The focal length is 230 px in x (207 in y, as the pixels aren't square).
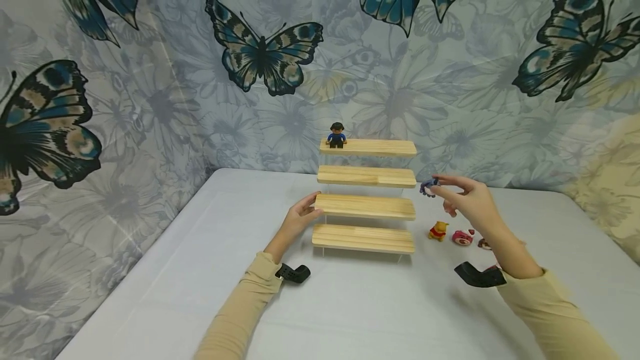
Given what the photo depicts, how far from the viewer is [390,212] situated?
457 millimetres

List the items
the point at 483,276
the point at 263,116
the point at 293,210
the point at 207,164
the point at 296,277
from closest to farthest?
the point at 483,276 → the point at 296,277 → the point at 293,210 → the point at 263,116 → the point at 207,164

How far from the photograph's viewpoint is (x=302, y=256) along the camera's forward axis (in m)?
0.499

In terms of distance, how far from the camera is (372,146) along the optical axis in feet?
1.602

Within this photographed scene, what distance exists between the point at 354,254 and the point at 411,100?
39.8cm

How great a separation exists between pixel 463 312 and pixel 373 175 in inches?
12.08

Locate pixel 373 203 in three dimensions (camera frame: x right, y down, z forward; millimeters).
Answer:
(125, 54, 484)

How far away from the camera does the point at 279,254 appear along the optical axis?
440mm

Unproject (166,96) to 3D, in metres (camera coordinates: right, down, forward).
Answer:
(-0.356, -0.224, 0.568)

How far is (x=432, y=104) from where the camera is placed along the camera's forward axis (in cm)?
52.1

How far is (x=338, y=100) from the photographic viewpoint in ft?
1.879

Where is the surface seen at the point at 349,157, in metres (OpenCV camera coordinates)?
(0.107, -0.072, 0.681)

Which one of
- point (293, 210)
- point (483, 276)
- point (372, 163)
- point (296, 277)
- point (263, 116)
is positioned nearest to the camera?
point (483, 276)

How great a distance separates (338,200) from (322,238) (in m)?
0.096

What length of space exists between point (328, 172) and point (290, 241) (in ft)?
0.591

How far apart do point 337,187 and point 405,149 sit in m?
0.228

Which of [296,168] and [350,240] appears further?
[296,168]

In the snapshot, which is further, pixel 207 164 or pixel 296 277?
pixel 207 164

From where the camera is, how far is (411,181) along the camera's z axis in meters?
0.469

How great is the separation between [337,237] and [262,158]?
379 mm

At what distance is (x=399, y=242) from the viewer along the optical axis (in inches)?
18.06

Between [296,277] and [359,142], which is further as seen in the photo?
[359,142]

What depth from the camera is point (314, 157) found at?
0.699 m
